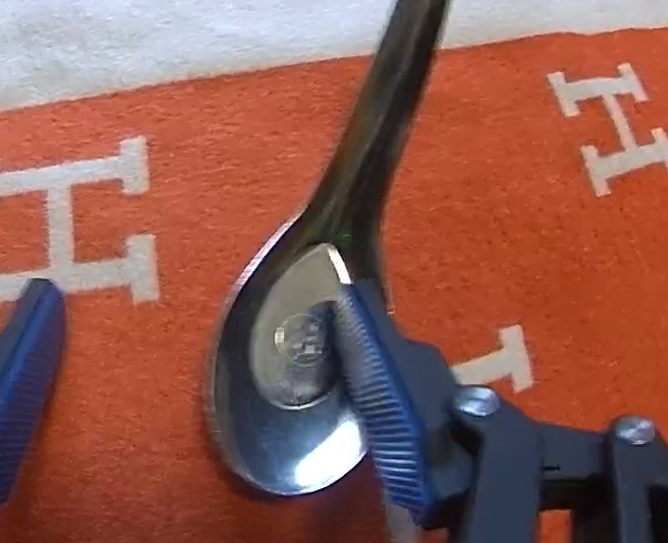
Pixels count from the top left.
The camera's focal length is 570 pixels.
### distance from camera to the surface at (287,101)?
approx. 0.152 meters

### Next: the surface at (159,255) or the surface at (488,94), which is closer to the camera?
the surface at (159,255)

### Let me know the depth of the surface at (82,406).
approx. 0.117 meters

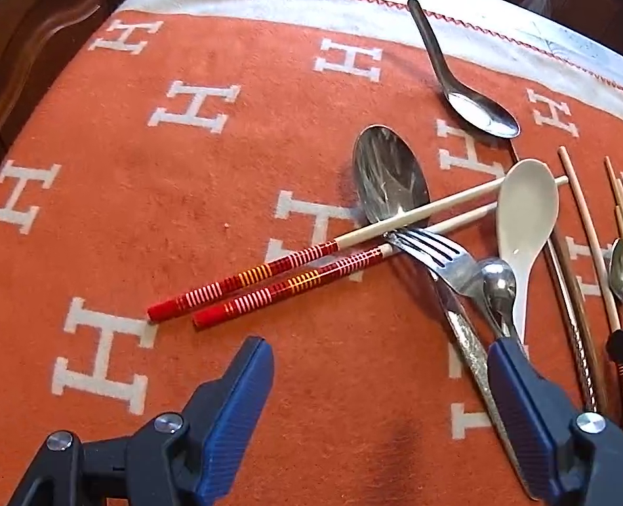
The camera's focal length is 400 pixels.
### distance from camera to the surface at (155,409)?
approx. 0.146 meters

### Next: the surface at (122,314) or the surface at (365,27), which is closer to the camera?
the surface at (122,314)

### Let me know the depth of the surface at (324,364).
approx. 0.164 meters

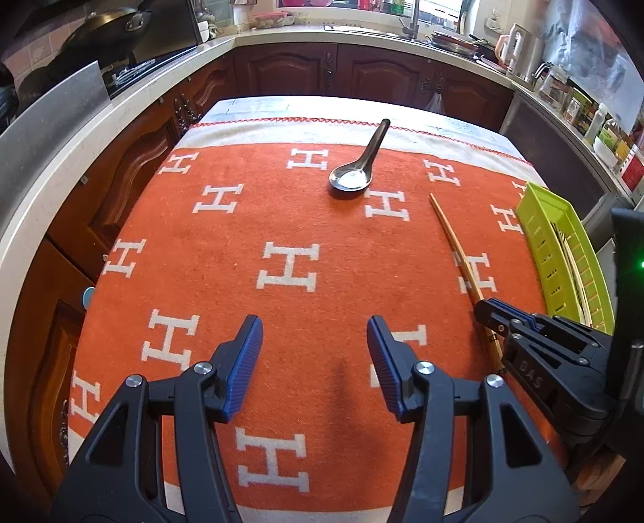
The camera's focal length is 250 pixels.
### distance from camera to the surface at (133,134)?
approx. 0.288 meters

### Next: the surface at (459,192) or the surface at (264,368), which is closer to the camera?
the surface at (264,368)

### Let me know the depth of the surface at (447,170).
approx. 0.284 meters

